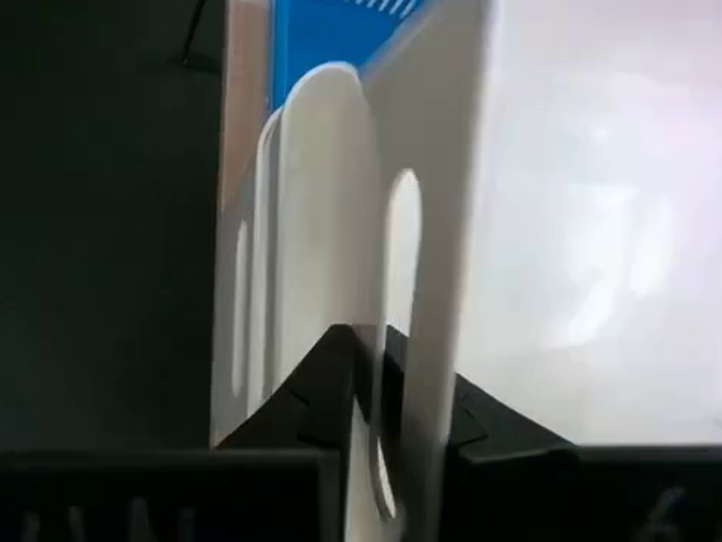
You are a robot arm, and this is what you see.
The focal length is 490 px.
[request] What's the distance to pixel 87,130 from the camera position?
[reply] ~13.4 inches.
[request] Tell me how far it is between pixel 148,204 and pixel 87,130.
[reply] ~2.6 inches.
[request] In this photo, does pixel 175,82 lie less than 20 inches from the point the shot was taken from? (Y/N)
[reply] Y.
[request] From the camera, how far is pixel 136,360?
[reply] ~13.2 inches.
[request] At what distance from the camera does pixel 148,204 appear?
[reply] ~14.0 inches.
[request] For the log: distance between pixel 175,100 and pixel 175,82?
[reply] ~0.6 inches.
